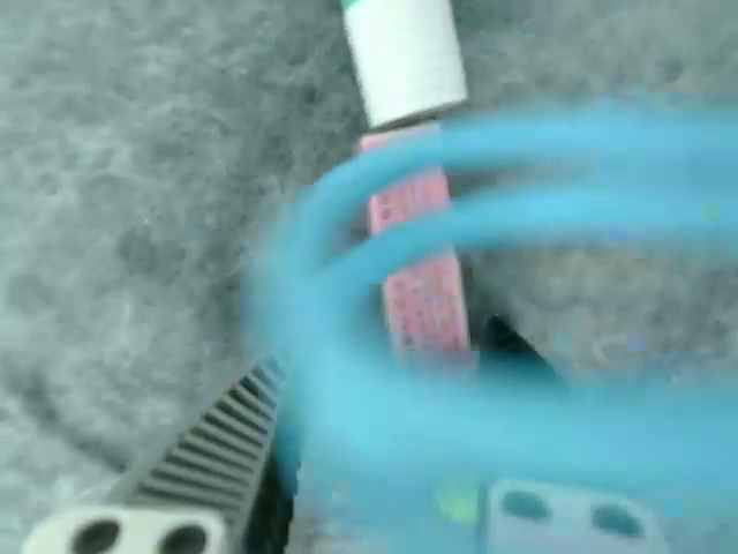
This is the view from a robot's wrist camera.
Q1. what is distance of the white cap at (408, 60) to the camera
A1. Around 96 millimetres

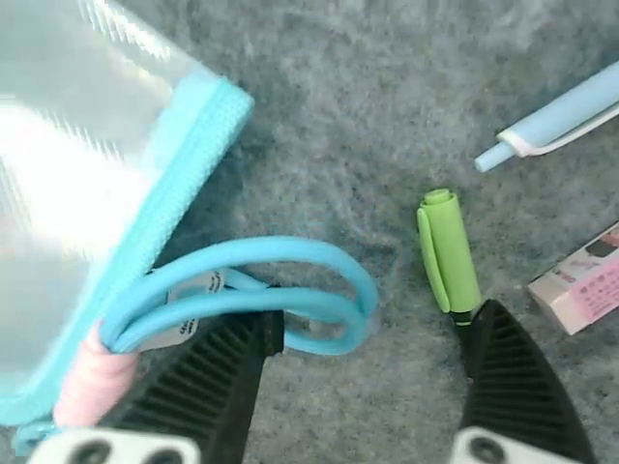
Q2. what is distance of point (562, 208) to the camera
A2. Around 145 millimetres

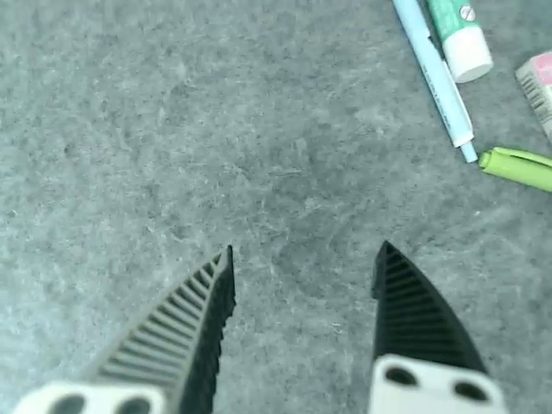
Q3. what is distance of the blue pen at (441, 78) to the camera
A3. Around 206 millimetres

